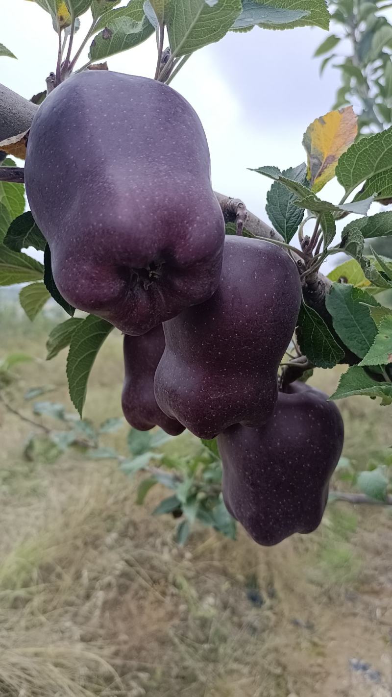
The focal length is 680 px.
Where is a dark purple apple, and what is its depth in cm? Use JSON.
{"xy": [125, 198], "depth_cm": 20.9}
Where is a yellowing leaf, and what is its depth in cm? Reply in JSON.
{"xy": [328, 144], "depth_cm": 30.7}
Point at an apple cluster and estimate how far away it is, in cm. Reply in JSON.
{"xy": [182, 293], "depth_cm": 22.6}
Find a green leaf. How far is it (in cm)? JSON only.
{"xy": [310, 196], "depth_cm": 23.5}
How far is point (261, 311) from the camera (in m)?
0.255
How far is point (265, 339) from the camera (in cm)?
26.0
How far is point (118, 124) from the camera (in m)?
0.227
